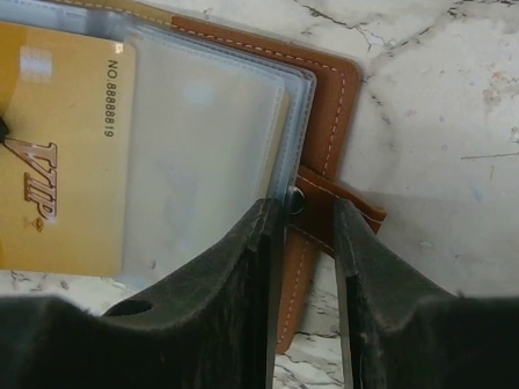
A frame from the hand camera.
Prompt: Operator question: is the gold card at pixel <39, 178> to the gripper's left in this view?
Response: yes

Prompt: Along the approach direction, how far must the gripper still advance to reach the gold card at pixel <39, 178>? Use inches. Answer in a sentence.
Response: To be level with the gold card at pixel <39, 178>, the gripper must still advance 0.5in.

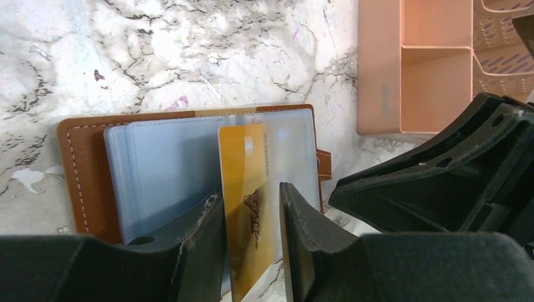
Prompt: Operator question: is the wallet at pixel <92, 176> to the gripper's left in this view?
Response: yes

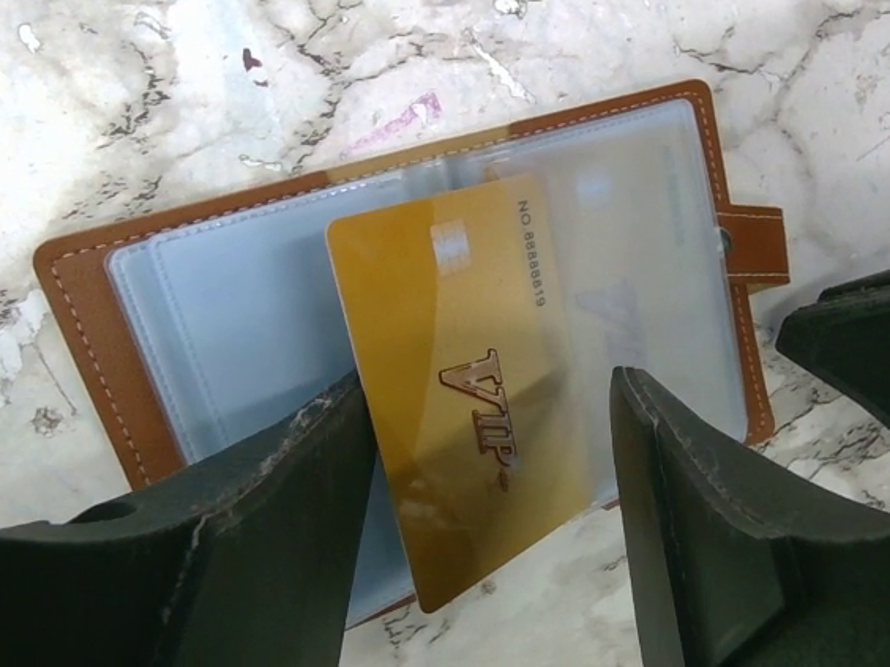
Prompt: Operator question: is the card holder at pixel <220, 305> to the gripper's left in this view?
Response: yes

